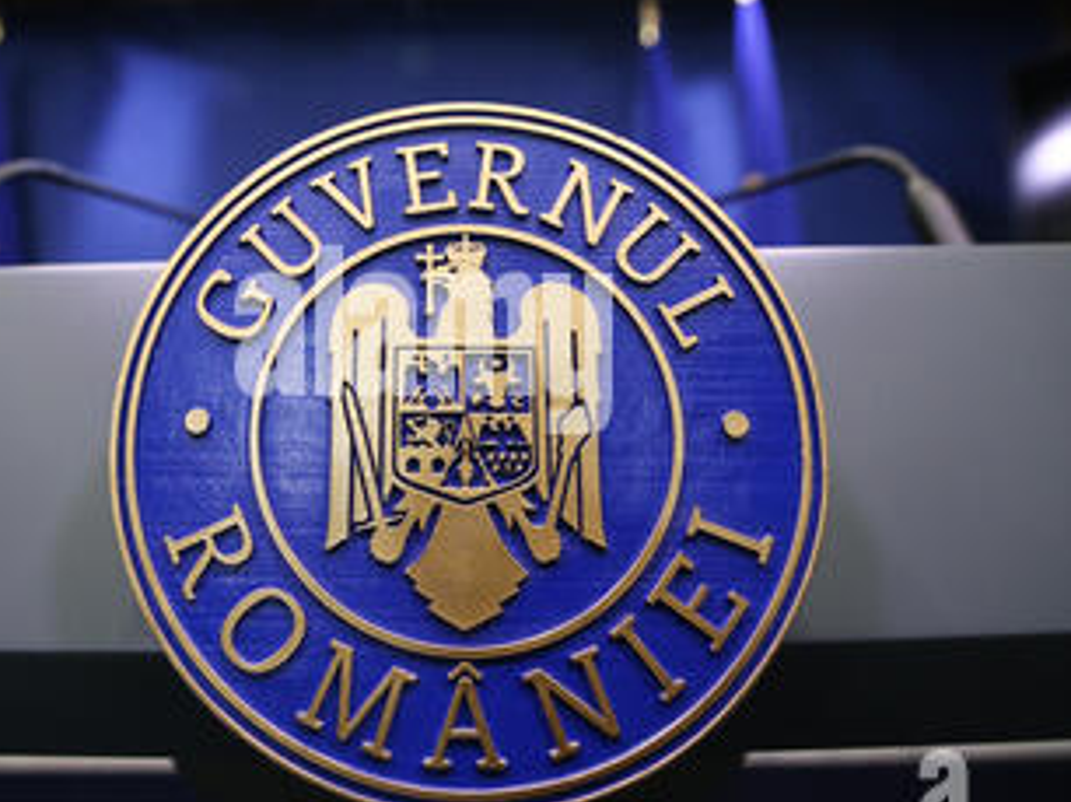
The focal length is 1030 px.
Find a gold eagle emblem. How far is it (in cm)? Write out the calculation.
Position in the image: (463, 429)
Opposite edges: (456, 243), (470, 628)
Span in pixels = sqrt((470 - 456)^2 + (628 - 243)^2) = 385 px
Real span ≈ 20.9 cm
Depth = focal length * real span / span in pixels = 1030 * 20.9 / 385 = 55.9 cm
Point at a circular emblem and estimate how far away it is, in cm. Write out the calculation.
Position in the image: (470, 464)
Opposite edges: (197, 232), (736, 695)
Span in pixels = sqrt((736 - 197)^2 + (695 - 232)^2) = 711 px
Real span ≈ 38.1 cm
Depth = focal length * real span / span in pixels = 1030 * 38.1 / 711 = 55.2 cm
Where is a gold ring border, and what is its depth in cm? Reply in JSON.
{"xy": [705, 222], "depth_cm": 57.5}
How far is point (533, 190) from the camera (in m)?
0.59
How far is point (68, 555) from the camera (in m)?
0.58
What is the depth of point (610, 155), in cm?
58.6
